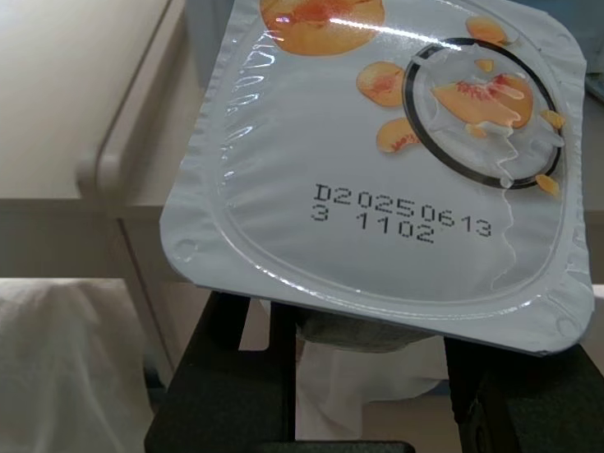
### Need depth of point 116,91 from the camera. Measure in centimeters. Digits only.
43.2

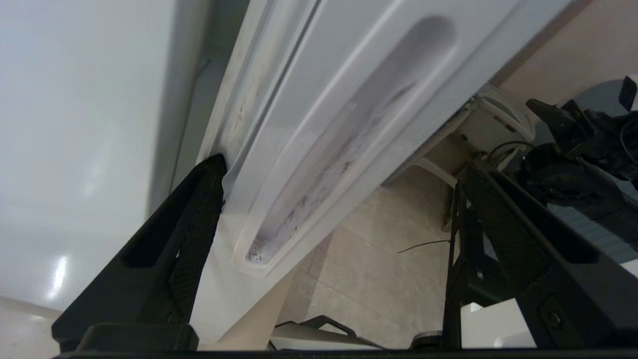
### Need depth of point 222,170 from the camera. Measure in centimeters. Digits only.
12.4

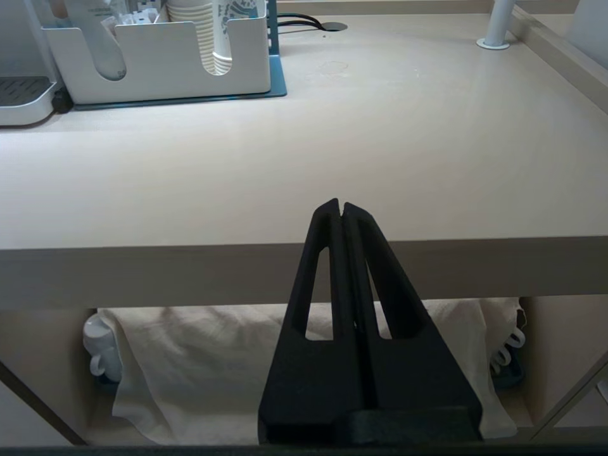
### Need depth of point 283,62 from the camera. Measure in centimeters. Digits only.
68.3

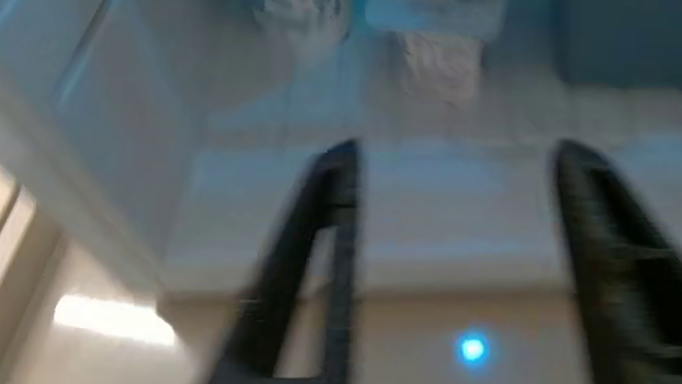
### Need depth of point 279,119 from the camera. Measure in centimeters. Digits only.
38.7

